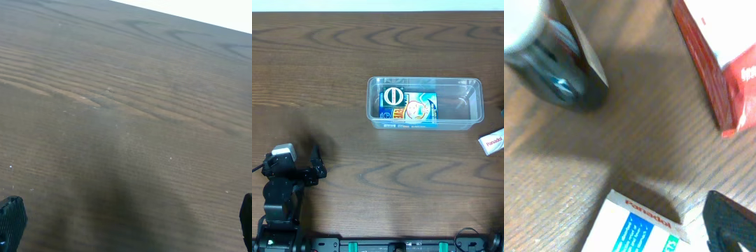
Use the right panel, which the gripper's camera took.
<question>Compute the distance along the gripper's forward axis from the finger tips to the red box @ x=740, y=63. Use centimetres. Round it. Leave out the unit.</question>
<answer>4</answer>
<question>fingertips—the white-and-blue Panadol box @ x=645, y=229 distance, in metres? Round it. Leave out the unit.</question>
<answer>0.04</answer>
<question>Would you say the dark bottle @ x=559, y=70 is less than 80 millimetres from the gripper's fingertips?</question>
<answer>yes</answer>
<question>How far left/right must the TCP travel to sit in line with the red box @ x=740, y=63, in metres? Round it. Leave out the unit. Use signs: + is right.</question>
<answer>0.07</answer>
